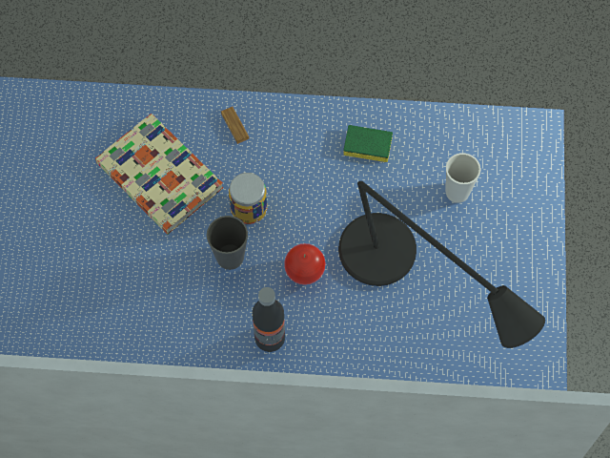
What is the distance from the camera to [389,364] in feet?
8.448

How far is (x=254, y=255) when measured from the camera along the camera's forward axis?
266.8 centimetres

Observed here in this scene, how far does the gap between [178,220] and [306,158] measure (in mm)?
298

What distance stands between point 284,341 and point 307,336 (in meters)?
0.046

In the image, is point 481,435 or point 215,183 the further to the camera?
point 215,183

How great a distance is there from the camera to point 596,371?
11.461ft

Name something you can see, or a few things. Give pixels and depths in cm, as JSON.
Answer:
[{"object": "cup", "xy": [461, 176], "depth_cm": 271.0}, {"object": "book", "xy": [159, 174], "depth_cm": 271.6}]

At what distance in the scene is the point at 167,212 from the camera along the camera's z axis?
268.1 centimetres

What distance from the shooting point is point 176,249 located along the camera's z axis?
2.673 m

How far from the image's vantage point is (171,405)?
7.491 ft

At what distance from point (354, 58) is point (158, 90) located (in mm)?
1170

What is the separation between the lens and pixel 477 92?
150.99 inches

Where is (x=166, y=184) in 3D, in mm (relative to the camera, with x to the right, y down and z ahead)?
(-283, -90, 2706)

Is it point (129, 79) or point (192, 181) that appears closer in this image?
point (192, 181)

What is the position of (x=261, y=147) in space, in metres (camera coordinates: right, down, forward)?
(-0.090, -0.170, 2.767)

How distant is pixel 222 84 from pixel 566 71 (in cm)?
100.1

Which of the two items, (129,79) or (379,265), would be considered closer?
(379,265)

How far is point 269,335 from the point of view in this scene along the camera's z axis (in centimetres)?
249.6
